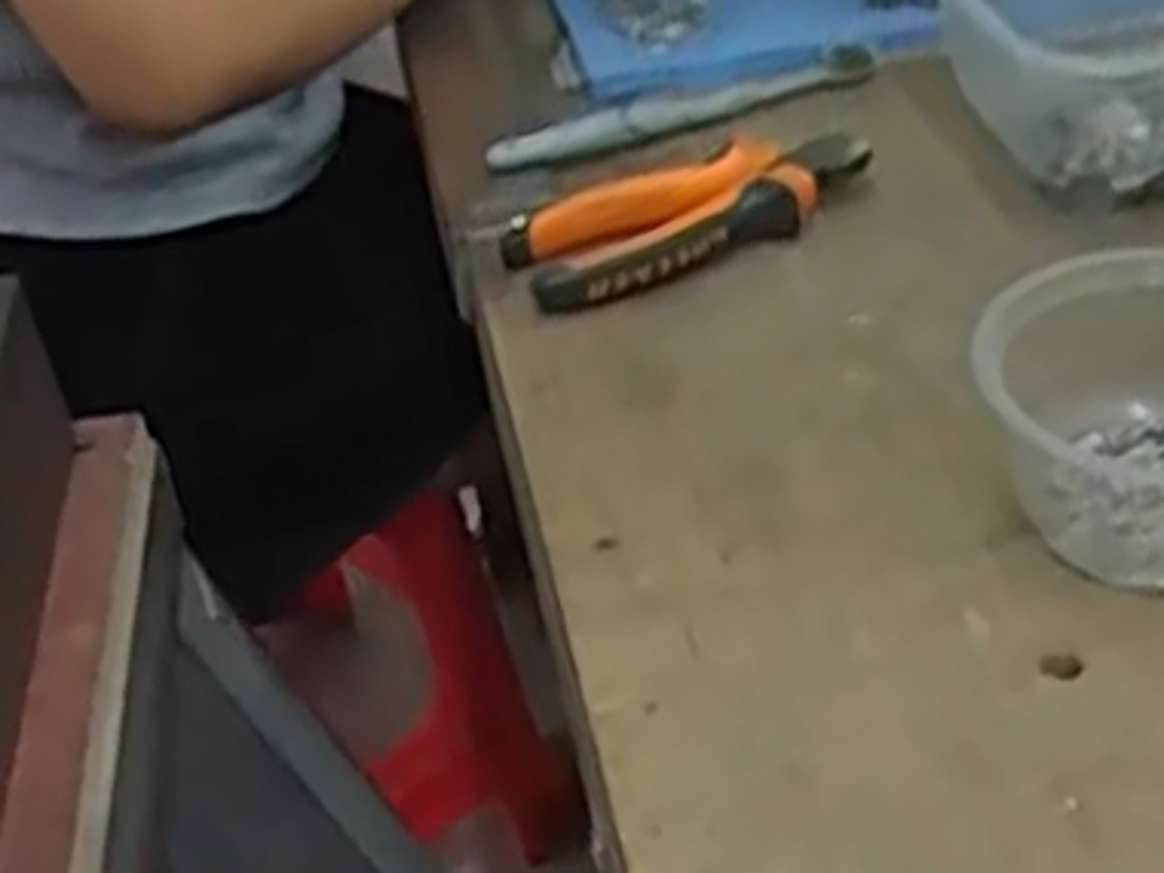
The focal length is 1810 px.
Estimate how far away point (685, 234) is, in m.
0.69
